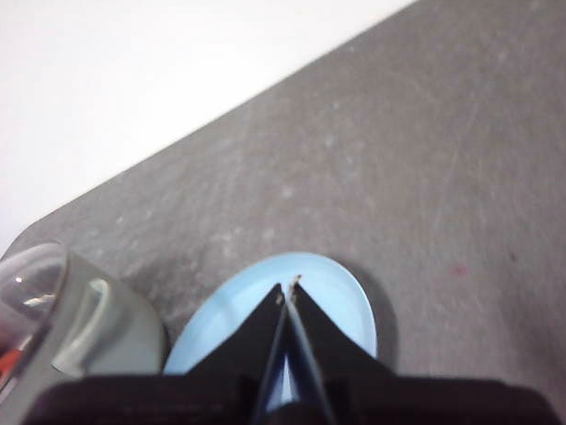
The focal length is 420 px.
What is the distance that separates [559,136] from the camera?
341 millimetres

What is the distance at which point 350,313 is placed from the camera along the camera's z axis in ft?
1.09

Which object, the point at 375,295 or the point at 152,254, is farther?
the point at 152,254

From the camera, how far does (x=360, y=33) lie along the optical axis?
712 millimetres

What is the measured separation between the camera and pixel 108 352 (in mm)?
329

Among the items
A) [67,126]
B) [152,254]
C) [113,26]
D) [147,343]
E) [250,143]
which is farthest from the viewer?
[67,126]

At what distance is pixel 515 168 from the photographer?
34.3cm

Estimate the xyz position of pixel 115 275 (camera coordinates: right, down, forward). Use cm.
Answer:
(-23.8, 9.0, 60.1)

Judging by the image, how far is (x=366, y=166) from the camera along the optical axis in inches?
17.86

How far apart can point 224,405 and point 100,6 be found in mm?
791

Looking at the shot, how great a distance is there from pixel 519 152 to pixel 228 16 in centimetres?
52.8

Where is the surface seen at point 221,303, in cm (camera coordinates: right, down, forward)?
(-5.9, 8.8, 40.6)

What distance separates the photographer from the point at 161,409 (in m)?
0.05

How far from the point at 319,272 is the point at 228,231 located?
0.607 ft

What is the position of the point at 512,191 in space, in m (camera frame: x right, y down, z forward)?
(0.181, -0.017, 0.330)

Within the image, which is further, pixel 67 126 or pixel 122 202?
pixel 67 126

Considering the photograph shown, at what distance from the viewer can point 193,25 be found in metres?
0.71

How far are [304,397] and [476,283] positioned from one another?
9.47 inches

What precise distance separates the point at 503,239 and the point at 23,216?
1045 millimetres

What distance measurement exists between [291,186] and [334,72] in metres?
0.25

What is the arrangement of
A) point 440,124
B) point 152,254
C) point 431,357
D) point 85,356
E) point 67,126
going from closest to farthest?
point 431,357 < point 85,356 < point 440,124 < point 152,254 < point 67,126

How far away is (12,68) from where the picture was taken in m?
0.77

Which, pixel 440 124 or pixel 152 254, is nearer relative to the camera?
pixel 440 124
